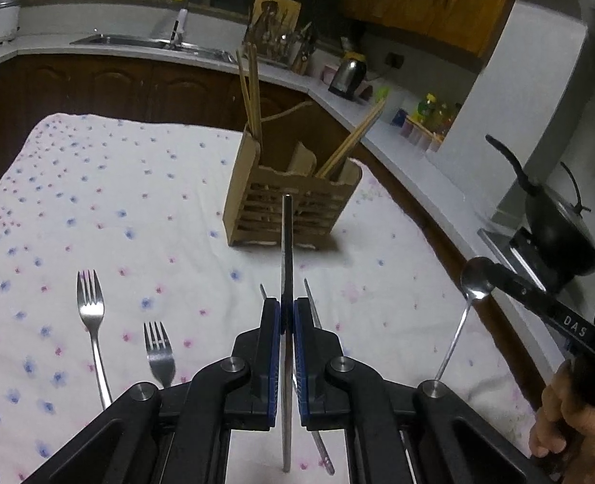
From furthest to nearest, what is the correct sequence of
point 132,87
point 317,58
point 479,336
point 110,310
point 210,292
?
point 317,58 → point 132,87 → point 479,336 → point 210,292 → point 110,310

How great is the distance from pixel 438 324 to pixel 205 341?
1.156 feet

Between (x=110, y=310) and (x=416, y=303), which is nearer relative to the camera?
(x=110, y=310)

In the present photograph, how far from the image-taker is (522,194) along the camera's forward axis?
0.795 meters

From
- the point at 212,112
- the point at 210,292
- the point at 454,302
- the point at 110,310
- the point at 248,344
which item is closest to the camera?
the point at 248,344

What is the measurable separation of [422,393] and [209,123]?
1410 millimetres

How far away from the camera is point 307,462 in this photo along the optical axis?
0.706 feet

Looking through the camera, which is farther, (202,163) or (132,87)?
(132,87)

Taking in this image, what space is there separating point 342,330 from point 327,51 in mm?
1920

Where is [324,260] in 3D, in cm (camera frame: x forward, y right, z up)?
(44.0, 4.0, -2.8)

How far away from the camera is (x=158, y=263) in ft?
1.042

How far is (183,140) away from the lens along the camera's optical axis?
0.532 meters

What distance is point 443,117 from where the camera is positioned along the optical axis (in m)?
1.213

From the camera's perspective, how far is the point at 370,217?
0.597 metres

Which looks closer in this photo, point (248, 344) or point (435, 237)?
point (248, 344)

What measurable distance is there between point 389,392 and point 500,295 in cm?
56.2

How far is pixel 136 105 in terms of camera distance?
42.20 inches

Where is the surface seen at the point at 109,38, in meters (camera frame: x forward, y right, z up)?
(1.041, -0.981, 1.063)

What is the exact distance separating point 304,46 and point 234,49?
41.9 cm

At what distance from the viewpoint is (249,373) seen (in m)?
0.075

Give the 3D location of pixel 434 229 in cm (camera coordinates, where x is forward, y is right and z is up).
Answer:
(66.2, 33.0, 2.9)

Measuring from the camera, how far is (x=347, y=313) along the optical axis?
1.234 ft

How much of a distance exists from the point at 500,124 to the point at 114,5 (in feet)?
6.499
